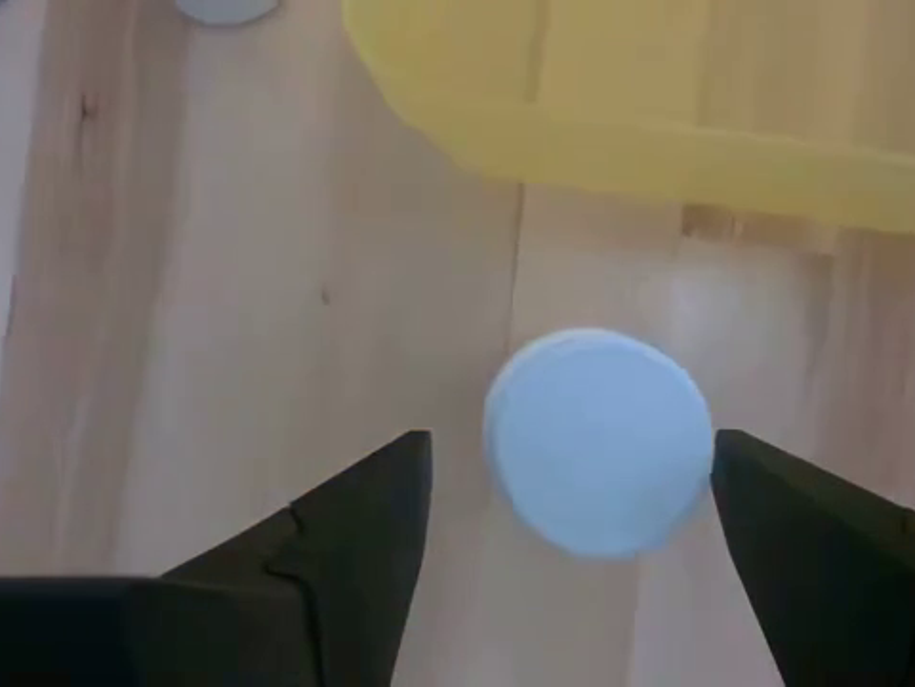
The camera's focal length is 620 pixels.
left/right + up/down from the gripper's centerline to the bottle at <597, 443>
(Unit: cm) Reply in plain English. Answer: The offset is 0.2 centimetres right and 0.7 centimetres up.
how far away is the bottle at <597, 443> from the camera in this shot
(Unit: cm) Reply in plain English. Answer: That's 9.8 centimetres.
